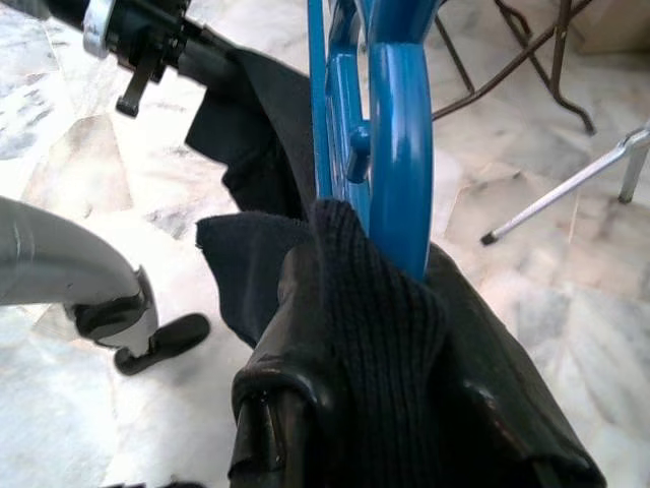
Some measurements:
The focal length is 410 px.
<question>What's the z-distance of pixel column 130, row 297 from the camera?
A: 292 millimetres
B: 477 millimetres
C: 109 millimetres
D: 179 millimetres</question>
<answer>B</answer>
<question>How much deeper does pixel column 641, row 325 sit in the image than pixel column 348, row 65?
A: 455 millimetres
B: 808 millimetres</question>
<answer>B</answer>
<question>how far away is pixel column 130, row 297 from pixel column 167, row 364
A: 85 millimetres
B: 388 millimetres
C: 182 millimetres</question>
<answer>B</answer>
